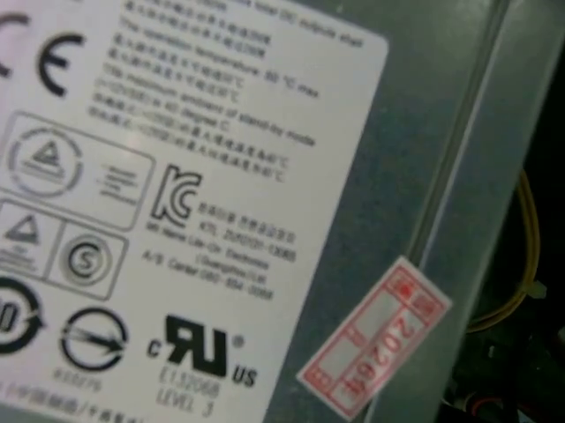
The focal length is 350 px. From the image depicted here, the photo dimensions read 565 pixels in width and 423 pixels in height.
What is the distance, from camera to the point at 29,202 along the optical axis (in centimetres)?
3.0

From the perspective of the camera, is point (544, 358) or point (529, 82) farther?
point (544, 358)

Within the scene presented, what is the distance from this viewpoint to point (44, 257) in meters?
0.031

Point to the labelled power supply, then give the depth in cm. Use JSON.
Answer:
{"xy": [177, 176], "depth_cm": 3.1}

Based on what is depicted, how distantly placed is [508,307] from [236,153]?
121 millimetres

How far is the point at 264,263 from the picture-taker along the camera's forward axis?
32mm

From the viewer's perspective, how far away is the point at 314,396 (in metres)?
0.032

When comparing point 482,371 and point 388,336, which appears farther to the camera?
point 482,371

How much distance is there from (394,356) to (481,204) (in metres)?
0.017

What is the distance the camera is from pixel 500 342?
18.6 cm

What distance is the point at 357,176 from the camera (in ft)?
0.107

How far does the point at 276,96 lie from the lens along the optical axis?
3.2cm

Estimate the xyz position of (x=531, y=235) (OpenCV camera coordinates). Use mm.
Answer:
(76, 6, 105)

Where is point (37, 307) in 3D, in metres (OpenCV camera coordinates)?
(-0.022, 0.008, 0.031)

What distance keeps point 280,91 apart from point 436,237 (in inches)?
0.79

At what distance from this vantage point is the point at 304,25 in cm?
3.2

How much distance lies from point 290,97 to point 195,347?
24 mm
